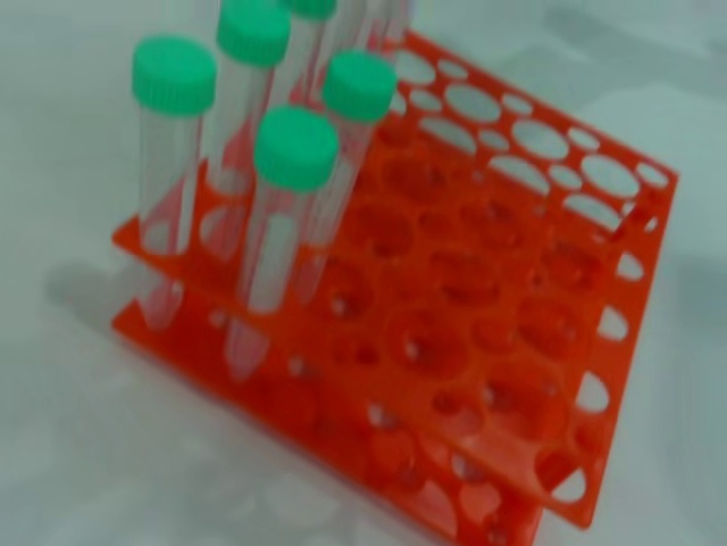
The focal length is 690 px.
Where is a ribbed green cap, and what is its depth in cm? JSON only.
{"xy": [297, 147], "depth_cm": 15.2}
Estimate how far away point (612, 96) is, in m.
0.466
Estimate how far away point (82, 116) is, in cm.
30.6
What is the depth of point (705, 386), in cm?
31.5
